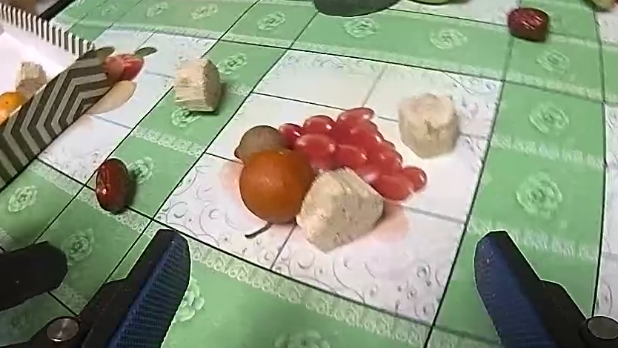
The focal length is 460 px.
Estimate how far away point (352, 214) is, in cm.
17.0
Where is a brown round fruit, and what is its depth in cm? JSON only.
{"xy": [274, 178], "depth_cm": 17.5}
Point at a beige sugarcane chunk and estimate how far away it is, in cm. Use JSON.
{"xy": [340, 208], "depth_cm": 16.7}
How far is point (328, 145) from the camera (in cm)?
22.0
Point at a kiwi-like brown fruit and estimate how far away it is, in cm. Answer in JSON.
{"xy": [262, 137], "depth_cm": 20.6}
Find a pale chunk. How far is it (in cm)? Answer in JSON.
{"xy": [196, 81], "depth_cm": 23.7}
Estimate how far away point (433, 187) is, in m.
0.191
